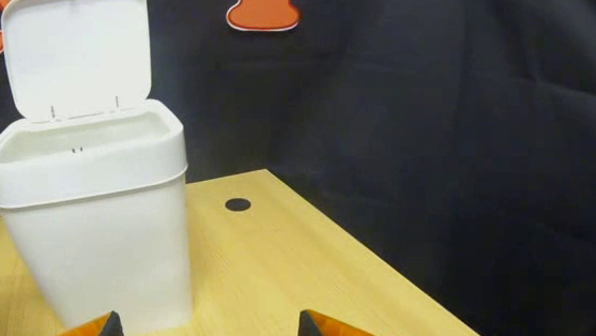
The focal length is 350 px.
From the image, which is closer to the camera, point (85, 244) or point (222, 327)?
point (85, 244)

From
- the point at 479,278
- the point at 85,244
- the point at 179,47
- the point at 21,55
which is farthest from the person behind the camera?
the point at 479,278

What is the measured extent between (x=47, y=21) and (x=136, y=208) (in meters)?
0.289

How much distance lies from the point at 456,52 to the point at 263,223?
570mm

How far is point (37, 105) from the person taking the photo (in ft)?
1.094

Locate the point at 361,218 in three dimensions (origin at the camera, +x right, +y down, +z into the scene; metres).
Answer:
(0.174, 0.150, 0.902)

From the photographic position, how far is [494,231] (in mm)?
728

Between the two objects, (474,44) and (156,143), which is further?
(474,44)

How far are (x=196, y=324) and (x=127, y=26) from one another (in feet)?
1.436

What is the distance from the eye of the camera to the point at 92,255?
0.262 m

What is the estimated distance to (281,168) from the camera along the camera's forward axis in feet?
2.724

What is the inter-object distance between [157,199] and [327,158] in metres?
0.608

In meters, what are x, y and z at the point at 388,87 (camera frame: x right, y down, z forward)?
(0.215, -0.203, 0.745)

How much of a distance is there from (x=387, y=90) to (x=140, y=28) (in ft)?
1.815

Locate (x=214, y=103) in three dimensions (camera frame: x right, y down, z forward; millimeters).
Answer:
(-156, -142, 631)

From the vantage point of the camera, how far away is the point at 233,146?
27.95 inches

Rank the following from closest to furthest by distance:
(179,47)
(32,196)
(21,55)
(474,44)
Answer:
(32,196) < (21,55) < (179,47) < (474,44)

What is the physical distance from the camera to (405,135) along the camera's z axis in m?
0.774

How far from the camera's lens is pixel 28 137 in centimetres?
31.7

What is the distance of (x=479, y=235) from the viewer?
75.7cm

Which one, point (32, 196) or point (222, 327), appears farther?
point (222, 327)

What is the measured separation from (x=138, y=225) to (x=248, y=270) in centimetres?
25.5

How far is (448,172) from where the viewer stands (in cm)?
75.7
